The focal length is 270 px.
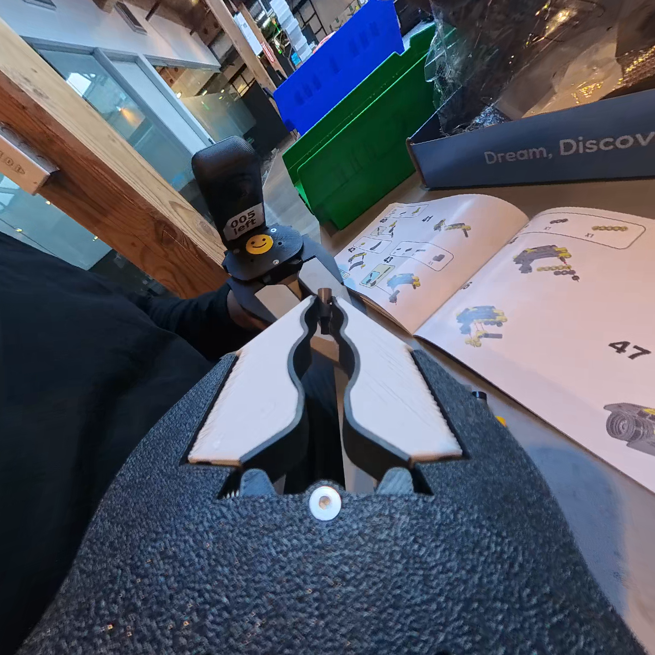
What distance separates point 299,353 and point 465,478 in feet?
0.199

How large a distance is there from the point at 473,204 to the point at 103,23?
5.501 meters

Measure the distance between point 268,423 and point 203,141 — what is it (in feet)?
18.373

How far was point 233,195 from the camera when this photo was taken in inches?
8.16

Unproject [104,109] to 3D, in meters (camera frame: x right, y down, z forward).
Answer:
(-2.517, -2.463, 3.108)

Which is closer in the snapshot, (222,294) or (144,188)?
(222,294)

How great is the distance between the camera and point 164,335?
11.93 inches

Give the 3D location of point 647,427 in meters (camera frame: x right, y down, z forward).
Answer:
(0.131, 0.041, 0.113)

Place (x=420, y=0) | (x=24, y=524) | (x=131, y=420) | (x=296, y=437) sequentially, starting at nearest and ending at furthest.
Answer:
(x=296, y=437) < (x=24, y=524) < (x=131, y=420) < (x=420, y=0)

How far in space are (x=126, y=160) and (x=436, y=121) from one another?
2.432ft

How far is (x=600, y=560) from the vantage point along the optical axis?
0.331ft

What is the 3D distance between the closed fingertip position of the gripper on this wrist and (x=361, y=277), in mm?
138

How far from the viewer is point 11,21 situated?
7.321ft

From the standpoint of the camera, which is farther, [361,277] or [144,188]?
[144,188]

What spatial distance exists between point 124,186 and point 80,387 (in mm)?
645

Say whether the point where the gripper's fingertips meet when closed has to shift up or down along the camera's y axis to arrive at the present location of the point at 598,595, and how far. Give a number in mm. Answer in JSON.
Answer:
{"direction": "down", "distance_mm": 57}

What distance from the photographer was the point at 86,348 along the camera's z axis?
22.4 cm

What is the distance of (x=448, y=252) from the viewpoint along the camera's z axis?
0.219m

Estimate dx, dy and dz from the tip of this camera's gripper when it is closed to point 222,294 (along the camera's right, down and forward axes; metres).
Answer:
(-0.122, -0.025, 0.166)

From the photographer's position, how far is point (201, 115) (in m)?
4.719

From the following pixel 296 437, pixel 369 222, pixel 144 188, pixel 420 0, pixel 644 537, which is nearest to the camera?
pixel 296 437

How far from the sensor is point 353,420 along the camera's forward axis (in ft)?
0.237

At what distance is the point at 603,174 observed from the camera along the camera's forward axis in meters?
0.193

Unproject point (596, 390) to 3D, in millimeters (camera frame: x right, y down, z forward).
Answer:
(125, 29, 128)

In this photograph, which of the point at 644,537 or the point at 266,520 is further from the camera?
the point at 644,537

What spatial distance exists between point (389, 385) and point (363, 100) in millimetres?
565

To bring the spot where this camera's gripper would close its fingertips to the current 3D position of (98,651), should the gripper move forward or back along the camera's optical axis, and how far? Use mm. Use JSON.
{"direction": "back", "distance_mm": 117}
